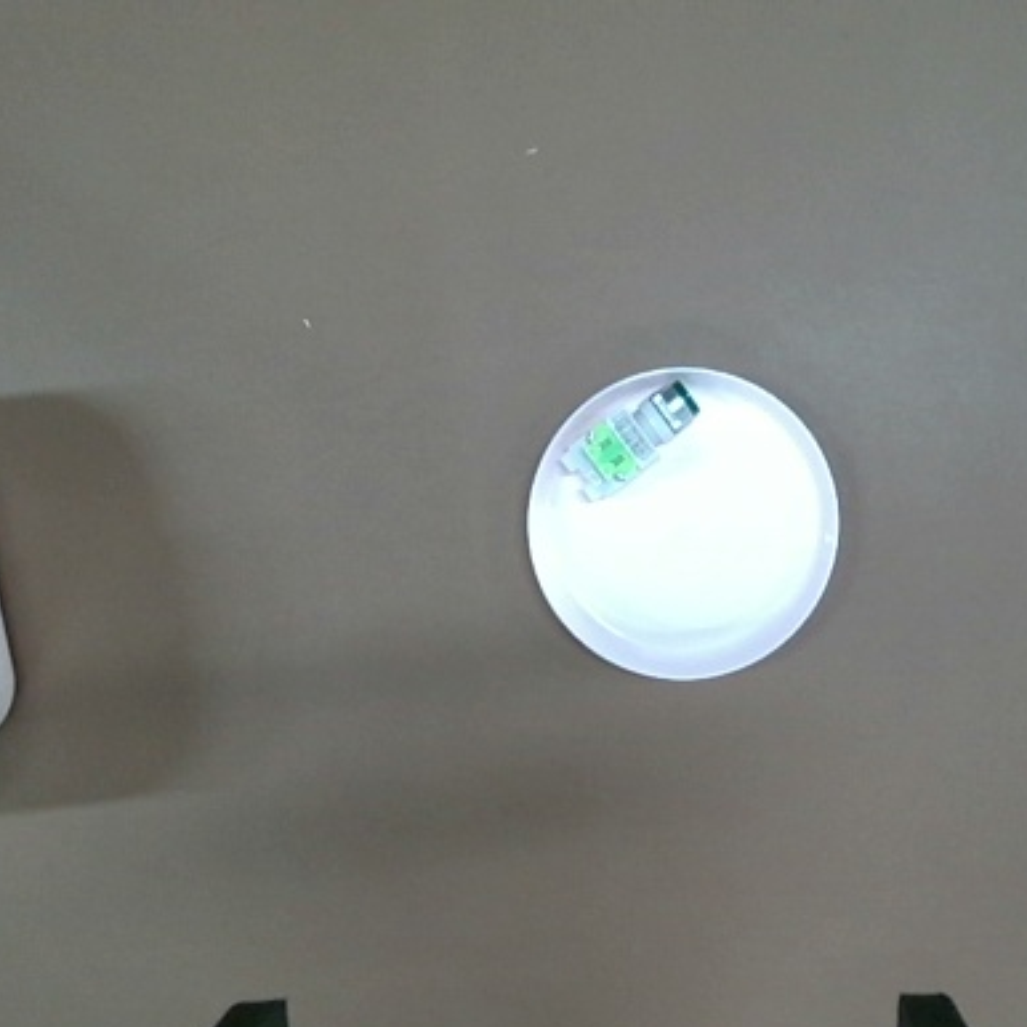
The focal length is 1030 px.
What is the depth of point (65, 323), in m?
0.618
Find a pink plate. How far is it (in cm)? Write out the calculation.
Position in the image: (685, 549)
Edge pixels: (528, 524), (839, 524)
Size in the image = 839 - 528 = 311 px
Physical size ≈ 18.6 cm
Distance from the camera = focal length × physical size / size in the image = 1030 × 18.6 / 311 = 61.6 cm
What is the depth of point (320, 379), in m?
0.621
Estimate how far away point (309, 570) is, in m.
0.639
